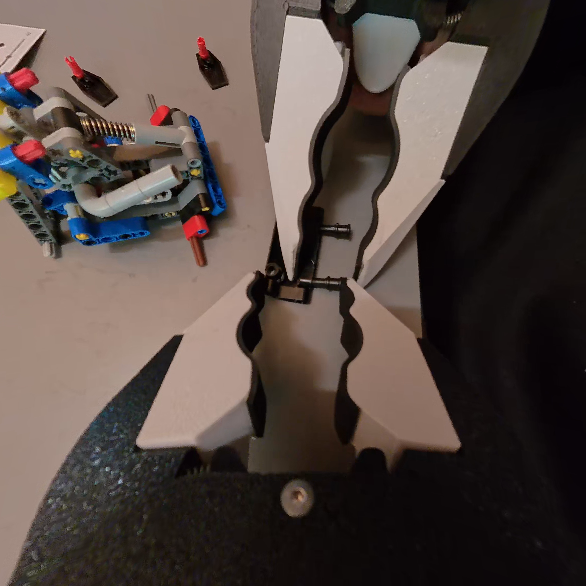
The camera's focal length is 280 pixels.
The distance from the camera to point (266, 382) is 139 millimetres.
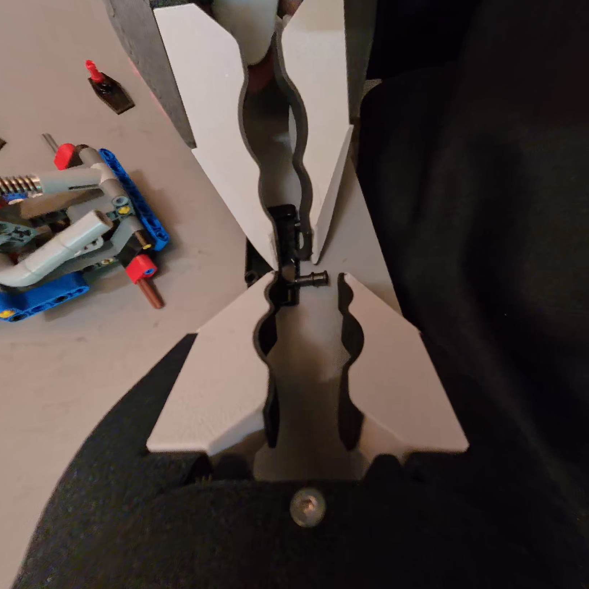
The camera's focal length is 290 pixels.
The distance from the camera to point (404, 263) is 169 millimetres.
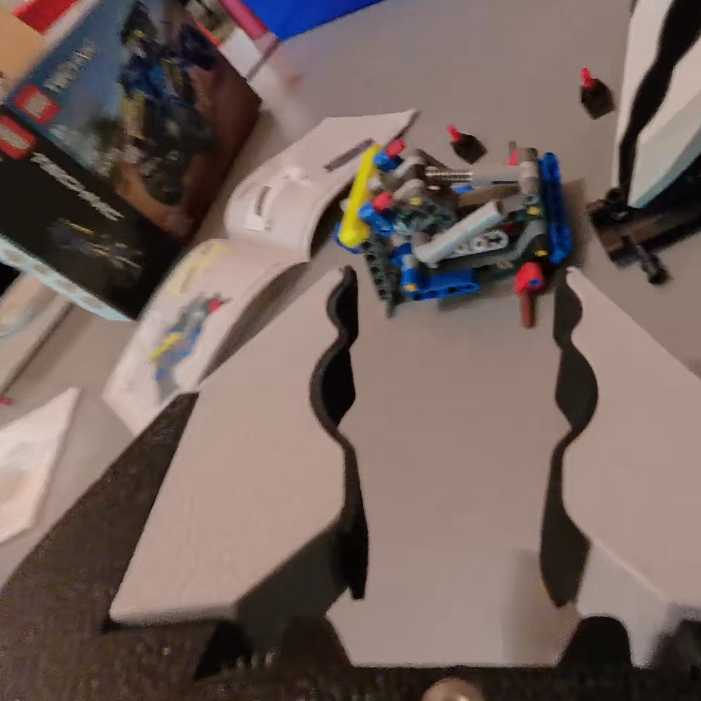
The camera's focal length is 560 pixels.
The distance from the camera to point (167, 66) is 472 millimetres.
